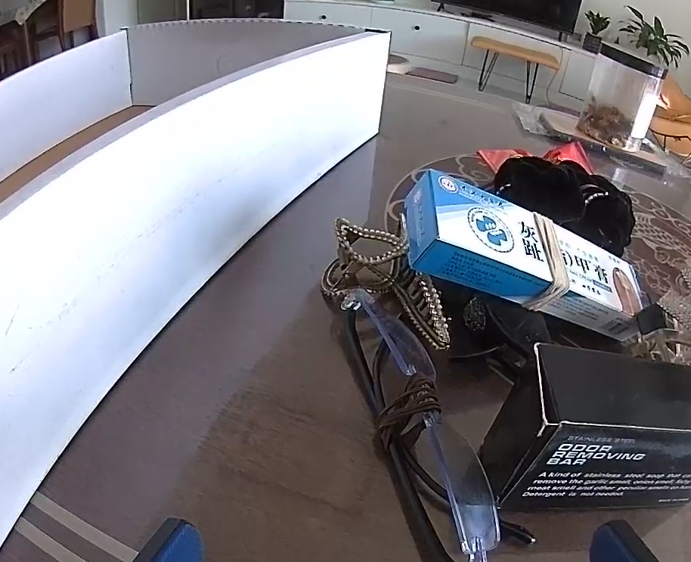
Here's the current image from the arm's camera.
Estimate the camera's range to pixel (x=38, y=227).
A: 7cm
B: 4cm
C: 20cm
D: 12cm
D
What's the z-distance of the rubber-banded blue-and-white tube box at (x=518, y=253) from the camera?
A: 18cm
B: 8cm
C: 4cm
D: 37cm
A
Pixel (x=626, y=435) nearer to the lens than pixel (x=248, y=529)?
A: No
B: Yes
B
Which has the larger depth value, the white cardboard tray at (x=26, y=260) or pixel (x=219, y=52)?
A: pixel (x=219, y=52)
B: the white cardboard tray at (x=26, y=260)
A
